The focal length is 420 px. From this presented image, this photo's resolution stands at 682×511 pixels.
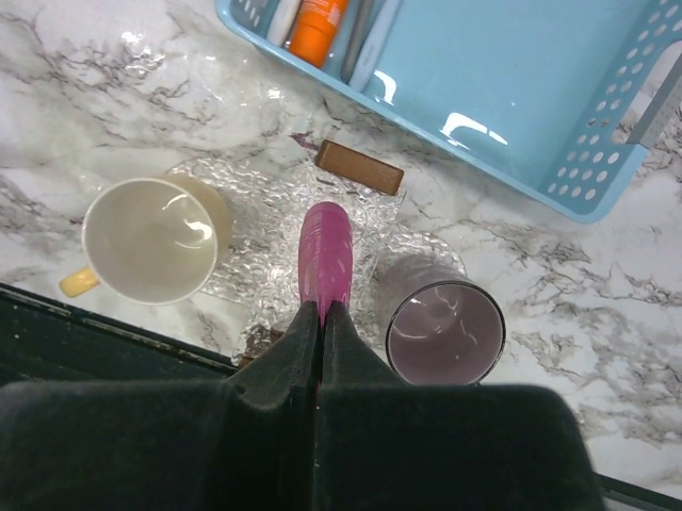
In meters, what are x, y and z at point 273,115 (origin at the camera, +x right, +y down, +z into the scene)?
(-0.058, -0.117, 0.340)

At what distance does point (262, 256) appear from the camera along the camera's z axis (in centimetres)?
36.8

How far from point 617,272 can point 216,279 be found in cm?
37.7

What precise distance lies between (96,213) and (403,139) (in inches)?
9.31

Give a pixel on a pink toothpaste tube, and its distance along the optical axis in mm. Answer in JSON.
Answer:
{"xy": [325, 250], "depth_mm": 172}

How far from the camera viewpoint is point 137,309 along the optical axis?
37.2 cm

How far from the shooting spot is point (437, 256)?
0.378 meters

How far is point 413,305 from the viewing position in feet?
1.239

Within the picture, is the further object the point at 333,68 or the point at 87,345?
the point at 87,345

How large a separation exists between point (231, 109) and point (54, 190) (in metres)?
0.162

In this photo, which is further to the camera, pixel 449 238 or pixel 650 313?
pixel 650 313

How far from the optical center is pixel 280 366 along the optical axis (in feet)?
0.291

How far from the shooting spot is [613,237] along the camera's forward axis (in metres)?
0.389

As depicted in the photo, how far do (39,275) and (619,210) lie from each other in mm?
523

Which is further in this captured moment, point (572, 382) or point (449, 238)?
point (572, 382)

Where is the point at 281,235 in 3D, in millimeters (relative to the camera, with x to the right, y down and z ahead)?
(-54, -20, 365)

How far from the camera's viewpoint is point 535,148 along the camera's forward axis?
1.178 ft

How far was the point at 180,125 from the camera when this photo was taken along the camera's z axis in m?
0.337
